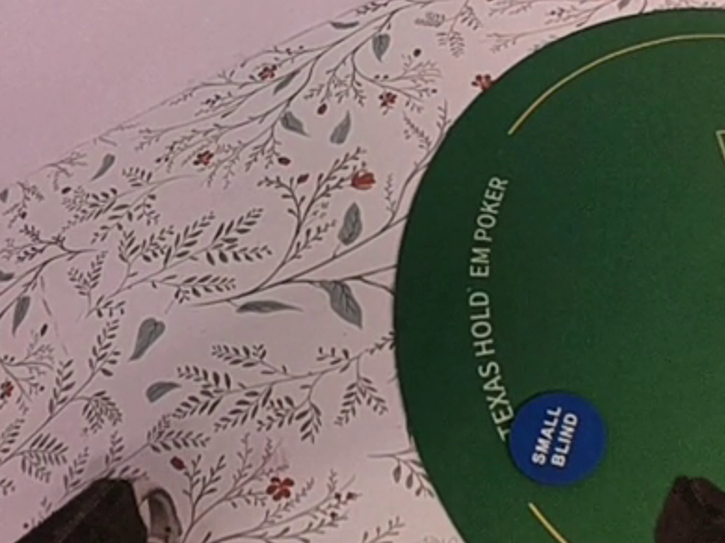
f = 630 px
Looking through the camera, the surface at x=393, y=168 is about 413 millimetres away.
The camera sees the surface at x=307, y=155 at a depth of 433 millimetres.
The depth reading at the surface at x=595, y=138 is 387 millimetres.
